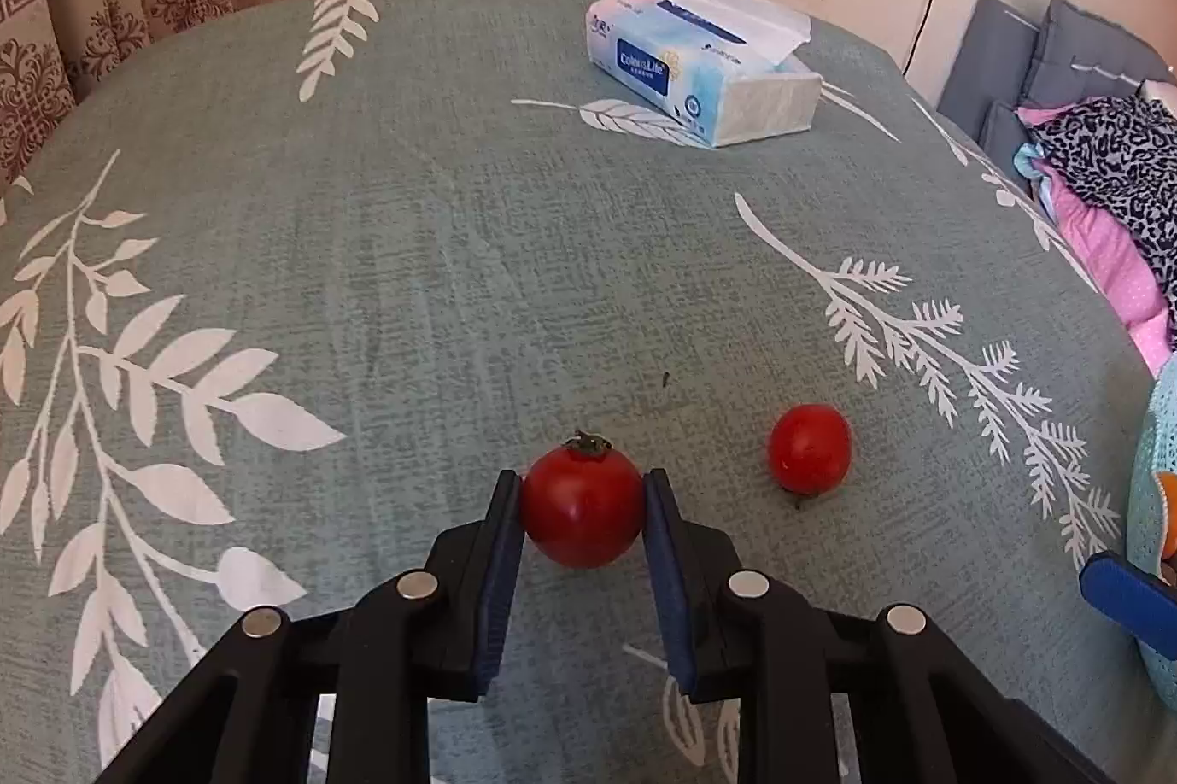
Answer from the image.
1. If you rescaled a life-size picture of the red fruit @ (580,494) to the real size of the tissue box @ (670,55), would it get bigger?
yes
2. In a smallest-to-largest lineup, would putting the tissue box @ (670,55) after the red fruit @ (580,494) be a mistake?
no
